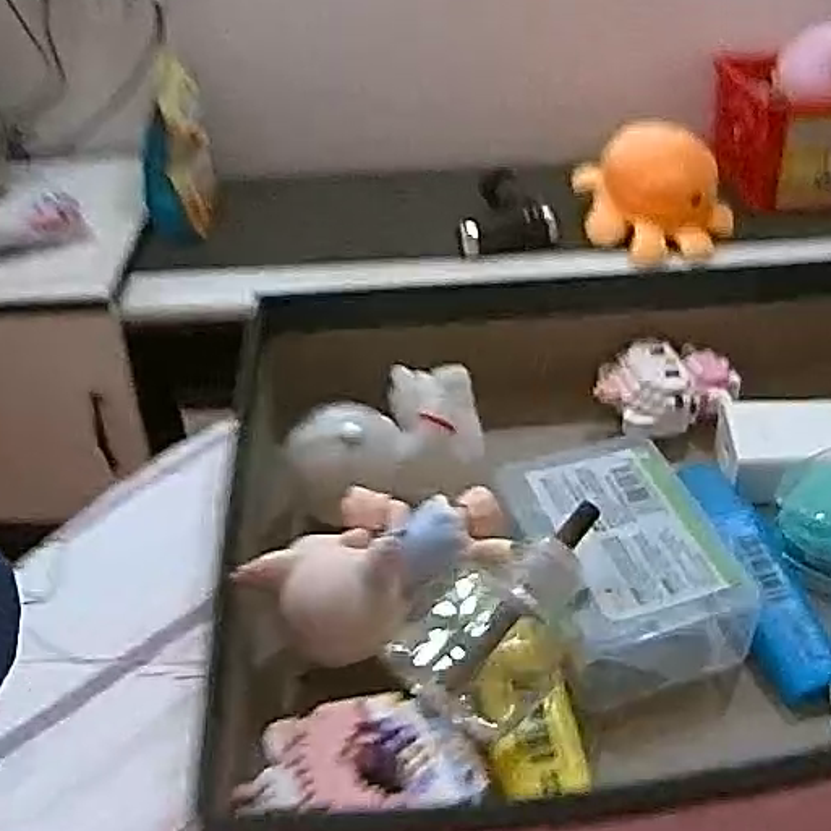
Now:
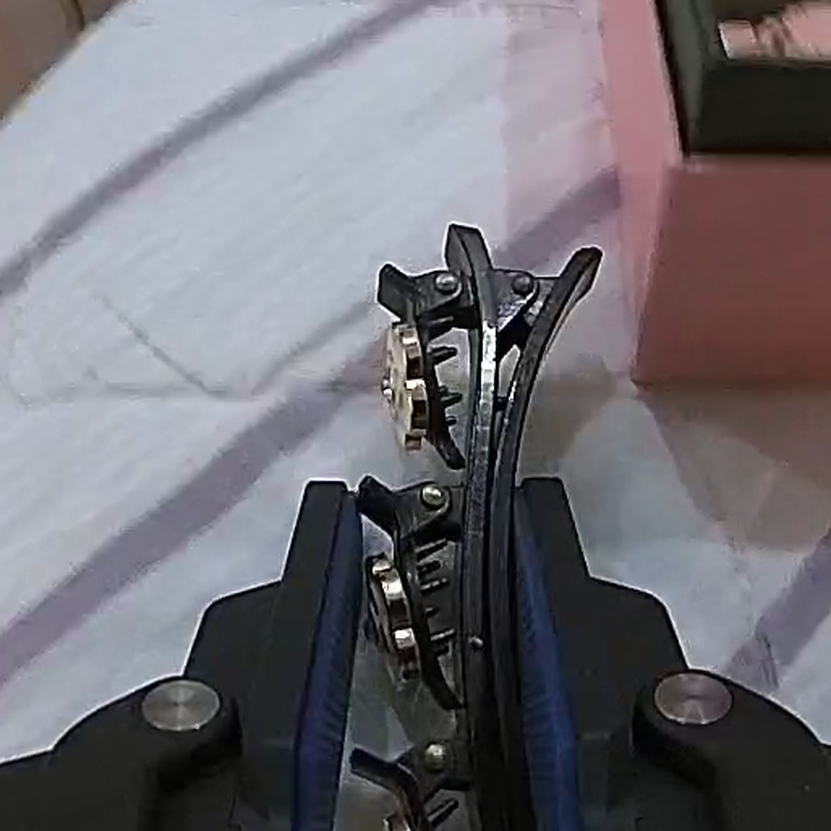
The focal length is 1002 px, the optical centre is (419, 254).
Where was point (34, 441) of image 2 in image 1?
out of view
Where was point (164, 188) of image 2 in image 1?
out of view
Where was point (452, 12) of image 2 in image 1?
[144, 674]
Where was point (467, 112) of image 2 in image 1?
[143, 756]
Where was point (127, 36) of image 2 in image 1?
out of view
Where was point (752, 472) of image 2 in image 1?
out of view
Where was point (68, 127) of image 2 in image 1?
out of view
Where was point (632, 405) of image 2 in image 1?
out of view
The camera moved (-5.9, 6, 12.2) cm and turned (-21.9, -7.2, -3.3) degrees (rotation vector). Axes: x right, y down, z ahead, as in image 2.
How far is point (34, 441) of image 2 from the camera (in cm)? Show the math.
Same point in image 1: out of view, so can't triangulate
Estimated depth ≈ 13.9 cm
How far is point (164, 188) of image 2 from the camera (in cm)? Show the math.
Same point in image 1: out of view, so can't triangulate
Estimated depth ≈ 17.2 cm
